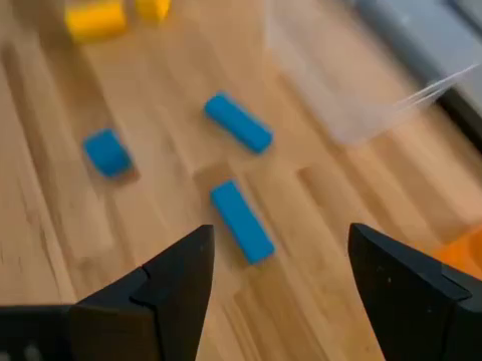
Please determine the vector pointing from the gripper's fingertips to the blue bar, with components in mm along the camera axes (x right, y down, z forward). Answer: (-20, 17, 180)
